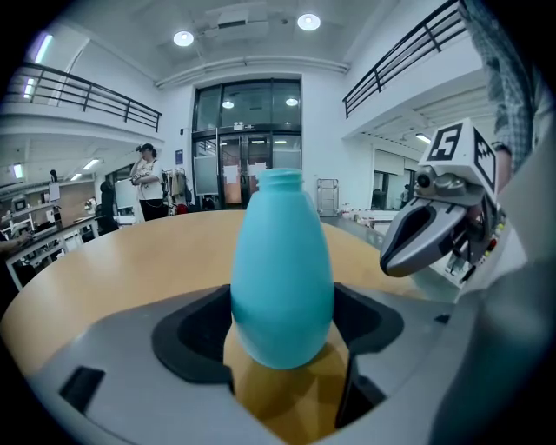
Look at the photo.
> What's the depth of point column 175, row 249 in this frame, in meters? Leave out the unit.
0.269
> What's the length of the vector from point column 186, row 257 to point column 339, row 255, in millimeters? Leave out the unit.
326
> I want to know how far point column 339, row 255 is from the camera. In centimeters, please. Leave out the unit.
26.0
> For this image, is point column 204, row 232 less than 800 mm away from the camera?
Yes
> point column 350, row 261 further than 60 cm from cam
No
